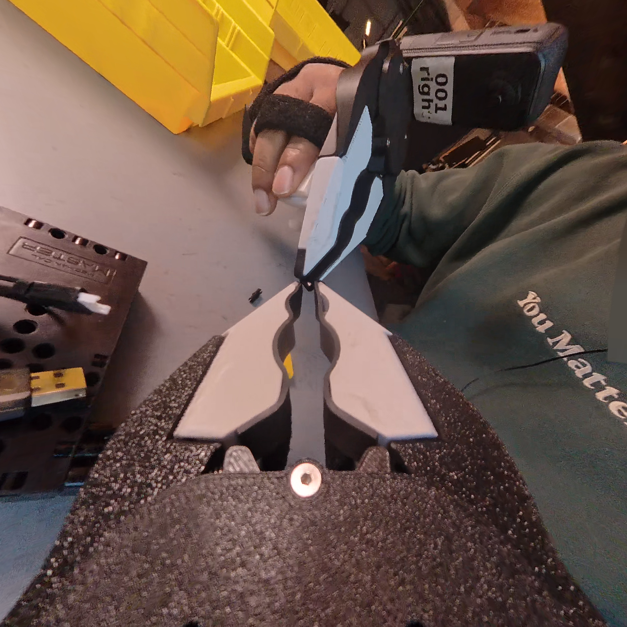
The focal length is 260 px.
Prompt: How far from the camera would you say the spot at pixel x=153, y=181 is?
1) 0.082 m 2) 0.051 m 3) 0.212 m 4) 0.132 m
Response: 3)

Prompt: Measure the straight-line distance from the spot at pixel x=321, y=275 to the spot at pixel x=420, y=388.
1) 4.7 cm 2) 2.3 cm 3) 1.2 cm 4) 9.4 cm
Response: 4)

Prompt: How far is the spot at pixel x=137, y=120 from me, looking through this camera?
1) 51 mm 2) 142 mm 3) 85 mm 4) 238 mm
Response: 4)

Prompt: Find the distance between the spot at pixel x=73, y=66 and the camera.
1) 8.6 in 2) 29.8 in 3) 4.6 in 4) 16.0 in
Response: 1)

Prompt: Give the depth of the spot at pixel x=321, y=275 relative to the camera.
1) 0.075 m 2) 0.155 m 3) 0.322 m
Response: 2)

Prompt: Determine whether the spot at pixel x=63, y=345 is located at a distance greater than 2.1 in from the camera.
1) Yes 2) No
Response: 1)

